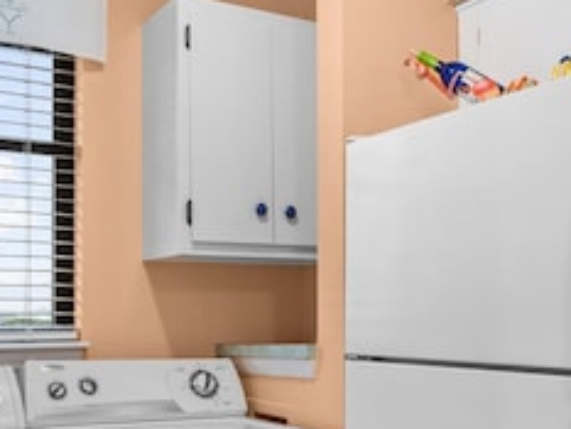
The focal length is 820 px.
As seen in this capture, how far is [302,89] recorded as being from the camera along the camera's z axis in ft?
9.89

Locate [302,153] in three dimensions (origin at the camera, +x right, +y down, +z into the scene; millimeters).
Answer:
(63, -211, 2987)

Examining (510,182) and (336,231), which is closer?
(510,182)

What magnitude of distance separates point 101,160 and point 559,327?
6.24 ft

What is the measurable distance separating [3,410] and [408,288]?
125 centimetres

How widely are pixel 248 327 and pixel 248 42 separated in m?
1.07

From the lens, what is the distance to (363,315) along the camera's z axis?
2173 millimetres

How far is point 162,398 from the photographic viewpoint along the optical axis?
2.65 metres

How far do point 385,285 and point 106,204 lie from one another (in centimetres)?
129

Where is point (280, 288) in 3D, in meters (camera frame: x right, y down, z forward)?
(-0.02, 0.31, 3.33)

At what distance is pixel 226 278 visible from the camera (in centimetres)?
319

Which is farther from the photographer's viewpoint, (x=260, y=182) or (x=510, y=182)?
(x=260, y=182)

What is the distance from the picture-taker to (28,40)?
290 centimetres

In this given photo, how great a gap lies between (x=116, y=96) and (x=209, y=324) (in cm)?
91

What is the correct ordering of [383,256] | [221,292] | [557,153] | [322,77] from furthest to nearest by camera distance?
[221,292], [322,77], [383,256], [557,153]

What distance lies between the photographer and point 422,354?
1.96 m

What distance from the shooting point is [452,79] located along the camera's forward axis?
228cm

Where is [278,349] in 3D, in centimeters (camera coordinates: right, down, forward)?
(-2, 45, 265)

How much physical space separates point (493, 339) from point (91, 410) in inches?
52.9

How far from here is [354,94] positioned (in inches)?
98.0

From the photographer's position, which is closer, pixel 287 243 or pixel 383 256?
pixel 383 256

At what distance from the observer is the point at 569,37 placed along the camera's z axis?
7.57 feet

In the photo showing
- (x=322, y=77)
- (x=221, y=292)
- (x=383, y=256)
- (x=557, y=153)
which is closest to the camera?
(x=557, y=153)
